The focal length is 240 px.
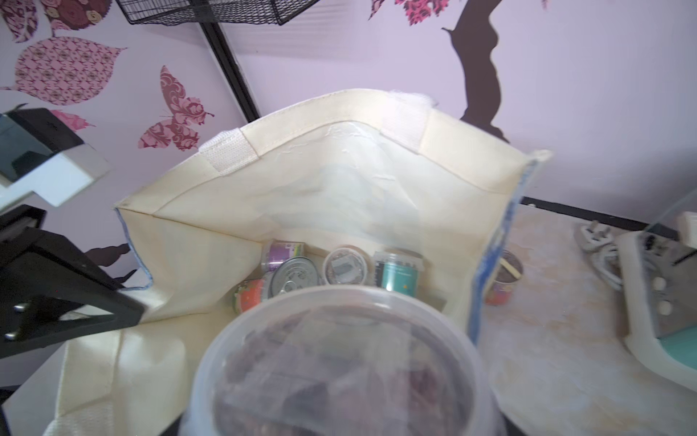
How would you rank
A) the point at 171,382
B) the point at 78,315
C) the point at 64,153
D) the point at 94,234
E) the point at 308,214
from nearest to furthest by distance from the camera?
1. the point at 64,153
2. the point at 78,315
3. the point at 171,382
4. the point at 308,214
5. the point at 94,234

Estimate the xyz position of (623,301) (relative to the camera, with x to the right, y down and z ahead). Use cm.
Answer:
(39.2, 11.6, 33.8)

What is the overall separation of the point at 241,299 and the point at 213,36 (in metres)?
0.581

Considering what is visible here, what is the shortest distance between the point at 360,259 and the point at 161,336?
244 mm

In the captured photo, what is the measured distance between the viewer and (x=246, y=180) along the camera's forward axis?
243 millimetres

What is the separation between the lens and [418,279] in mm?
319

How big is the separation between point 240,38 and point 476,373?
0.725m

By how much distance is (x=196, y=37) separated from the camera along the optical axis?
0.582 meters

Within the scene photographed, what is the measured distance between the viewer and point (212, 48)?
1.983 ft

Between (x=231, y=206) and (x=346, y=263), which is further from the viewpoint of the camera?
(x=346, y=263)

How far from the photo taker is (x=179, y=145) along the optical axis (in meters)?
0.607

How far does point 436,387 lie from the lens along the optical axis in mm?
79

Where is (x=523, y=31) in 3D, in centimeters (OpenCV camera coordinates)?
(25.1, -23.1, 33.5)

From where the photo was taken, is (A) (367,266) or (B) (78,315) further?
(A) (367,266)

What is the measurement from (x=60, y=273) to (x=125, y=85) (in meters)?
0.495

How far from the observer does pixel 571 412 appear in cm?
28.3

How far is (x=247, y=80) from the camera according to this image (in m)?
0.667

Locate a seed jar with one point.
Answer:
[339,362]
